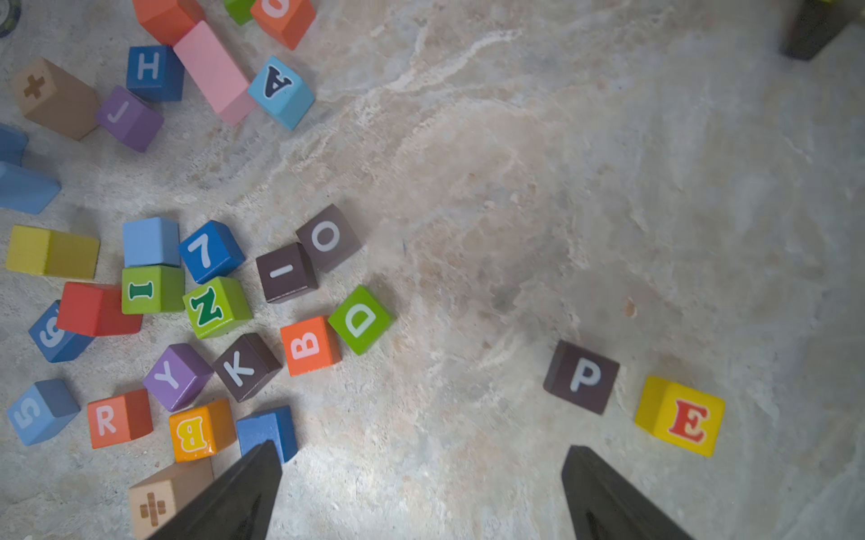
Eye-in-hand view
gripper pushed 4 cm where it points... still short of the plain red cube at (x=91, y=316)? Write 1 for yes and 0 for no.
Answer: 1
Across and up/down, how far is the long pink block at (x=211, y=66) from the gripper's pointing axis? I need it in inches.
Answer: Left 5.8 in; up 4.8 in
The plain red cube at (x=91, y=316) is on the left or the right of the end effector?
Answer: Left
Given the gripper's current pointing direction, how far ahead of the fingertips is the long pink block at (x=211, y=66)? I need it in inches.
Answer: ~7.5 in
